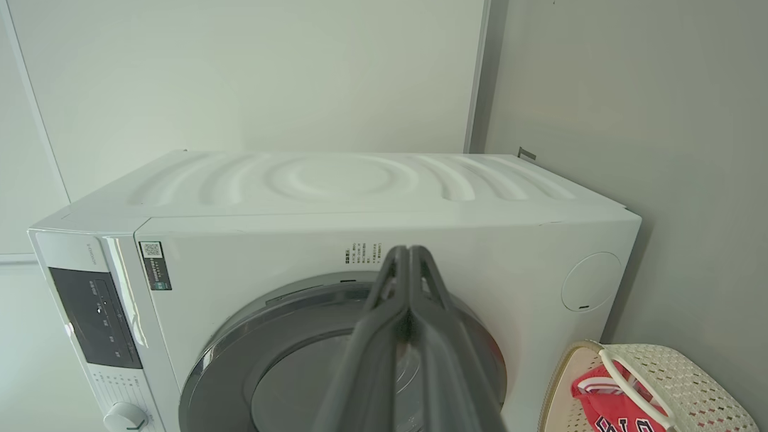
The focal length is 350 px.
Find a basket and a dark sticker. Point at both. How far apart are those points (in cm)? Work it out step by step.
Basket: at (707, 423), depth ~ 35.7 cm
Dark sticker: at (151, 247), depth ~ 37.4 cm
Offset in the image plane ~ 62.6 cm
Depth offset = 37.4 - 35.7 = 1.7 cm
Straight-line distance = sqrt(offset in the image plane**2 + depth offset**2) = sqrt(62.6**2 + 1.7**2) = 62.6 cm
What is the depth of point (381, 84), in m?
0.865
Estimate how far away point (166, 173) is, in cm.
55.8
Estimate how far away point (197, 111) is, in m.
0.821
